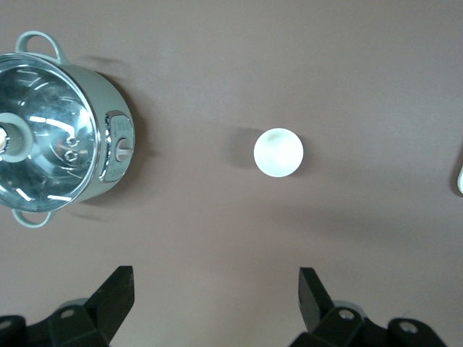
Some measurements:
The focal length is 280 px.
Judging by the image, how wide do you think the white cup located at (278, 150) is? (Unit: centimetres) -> 7.7 centimetres or so.
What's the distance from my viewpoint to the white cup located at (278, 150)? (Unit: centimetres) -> I'd estimate 46.4 centimetres.
